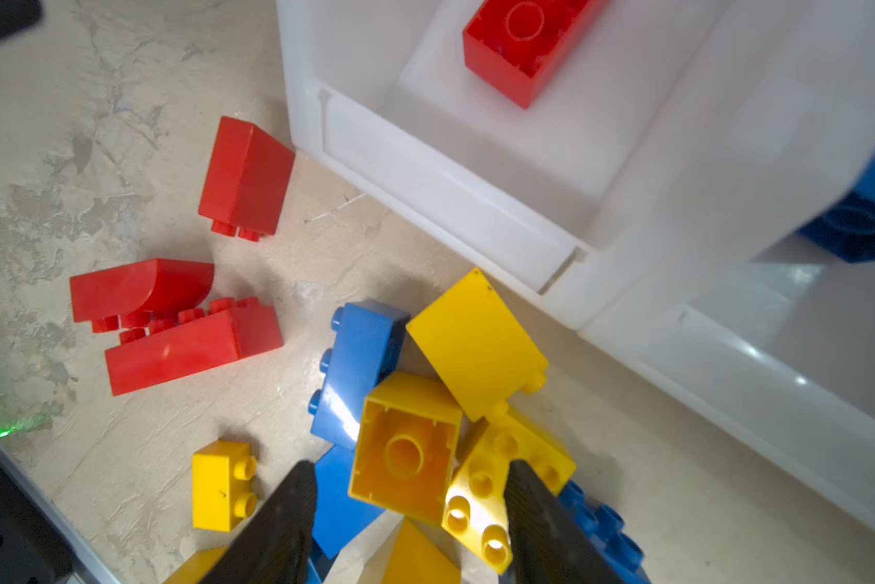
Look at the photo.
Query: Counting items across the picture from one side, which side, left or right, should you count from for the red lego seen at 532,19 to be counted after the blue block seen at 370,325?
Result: Left.
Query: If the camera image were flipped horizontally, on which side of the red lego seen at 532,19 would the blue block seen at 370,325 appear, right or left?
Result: Right.
